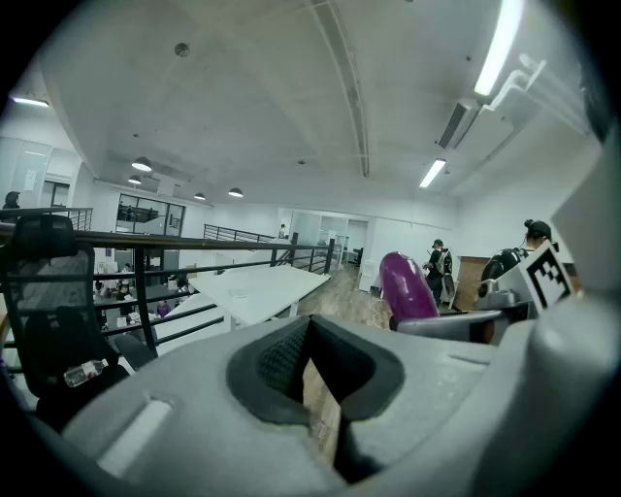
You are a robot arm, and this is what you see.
depth check: the spot at pixel 327,133 beyond the spot at pixel 178,223? Answer in JSON.
=> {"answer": false}
Depth reading at the spot at pixel 300,133 in feet? Answer in JSON.
=> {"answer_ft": 9.9}
How much distance separates the camera from the spot at pixel 258,216 in feet? Answer in JSON.
=> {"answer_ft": 19.1}
How far does the camera sit from the spot at pixel 371,291 in feet? Answer in JSON.
=> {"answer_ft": 12.9}
Where along the depth axis is the spot at pixel 434,192, counting from the camera in feet? Answer in JSON.
=> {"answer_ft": 12.1}
How far does the spot at pixel 377,218 lie from the point of view of this shot in feet? Answer in JSON.
=> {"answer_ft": 14.2}
